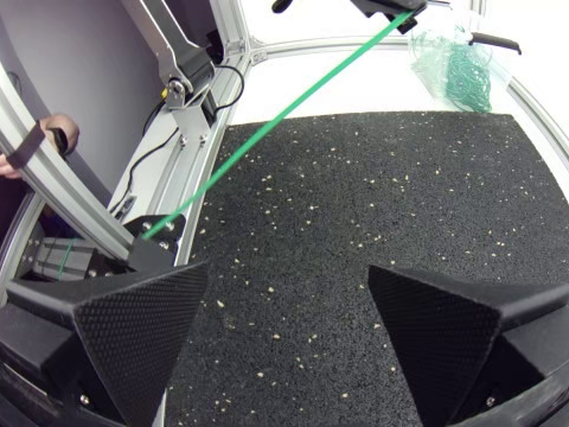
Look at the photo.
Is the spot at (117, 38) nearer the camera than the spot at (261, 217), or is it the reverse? spot at (261, 217)
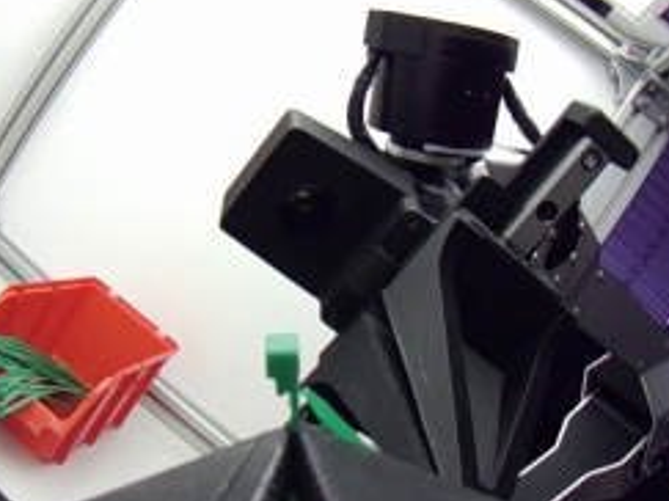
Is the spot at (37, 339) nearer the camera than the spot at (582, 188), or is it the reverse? spot at (582, 188)
